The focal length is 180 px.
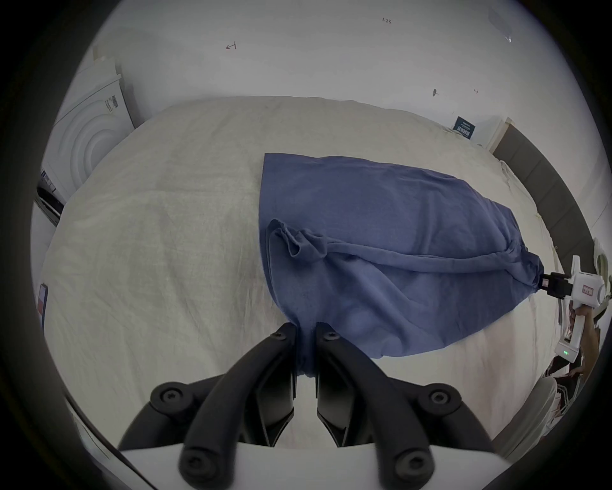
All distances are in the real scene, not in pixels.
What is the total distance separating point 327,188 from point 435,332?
0.236 metres

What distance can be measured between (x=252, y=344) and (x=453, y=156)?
0.734 meters

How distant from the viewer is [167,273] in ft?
0.575

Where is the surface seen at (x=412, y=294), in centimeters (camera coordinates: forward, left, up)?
(17.8, -12.0, -5.5)

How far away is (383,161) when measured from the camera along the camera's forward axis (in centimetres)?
32.7

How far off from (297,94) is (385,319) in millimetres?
906

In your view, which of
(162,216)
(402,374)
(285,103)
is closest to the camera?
(402,374)

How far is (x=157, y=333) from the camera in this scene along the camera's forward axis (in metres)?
0.141

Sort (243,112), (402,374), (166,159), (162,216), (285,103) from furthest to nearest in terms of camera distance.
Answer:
(285,103) > (243,112) > (166,159) > (162,216) > (402,374)

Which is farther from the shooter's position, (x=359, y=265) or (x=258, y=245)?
(x=258, y=245)

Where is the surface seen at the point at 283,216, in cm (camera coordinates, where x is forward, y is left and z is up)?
(21.8, 2.8, 3.6)

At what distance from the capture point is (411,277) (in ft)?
0.617

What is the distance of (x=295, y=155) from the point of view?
296 mm

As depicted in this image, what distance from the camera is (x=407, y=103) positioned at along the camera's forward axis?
623 mm

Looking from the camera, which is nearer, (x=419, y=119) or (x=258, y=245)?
(x=258, y=245)

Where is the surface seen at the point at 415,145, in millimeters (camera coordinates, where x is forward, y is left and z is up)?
(409, -314, 289)

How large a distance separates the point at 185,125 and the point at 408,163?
0.628 m

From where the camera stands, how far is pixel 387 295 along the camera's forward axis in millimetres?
166

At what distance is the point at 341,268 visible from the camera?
17.2 cm

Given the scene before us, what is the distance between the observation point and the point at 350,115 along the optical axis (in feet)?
1.571

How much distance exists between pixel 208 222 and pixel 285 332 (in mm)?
185

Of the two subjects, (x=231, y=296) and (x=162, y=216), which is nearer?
(x=231, y=296)

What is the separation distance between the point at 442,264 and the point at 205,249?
300 mm
